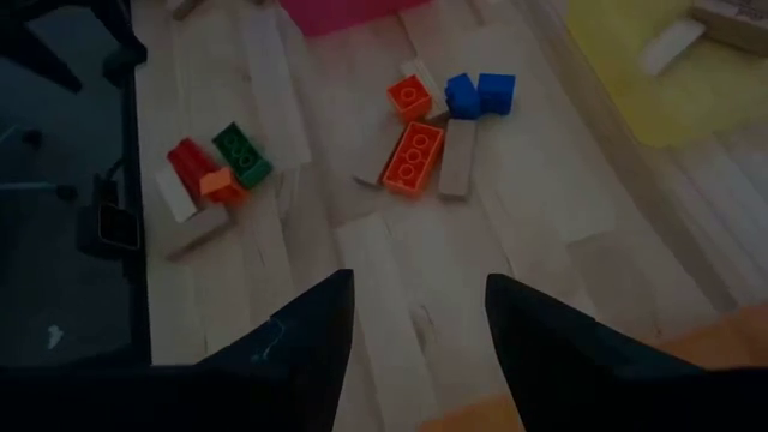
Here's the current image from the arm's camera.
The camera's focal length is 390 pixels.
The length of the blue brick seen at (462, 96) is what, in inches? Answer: About 1.6 inches
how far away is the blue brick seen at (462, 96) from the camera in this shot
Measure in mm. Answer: About 348 millimeters
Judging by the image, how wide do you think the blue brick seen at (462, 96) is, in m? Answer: About 0.028 meters
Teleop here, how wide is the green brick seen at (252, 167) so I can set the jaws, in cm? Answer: About 3.0 centimeters
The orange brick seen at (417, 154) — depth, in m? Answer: About 0.351 meters
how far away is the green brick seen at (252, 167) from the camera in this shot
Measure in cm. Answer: About 38.3 centimeters
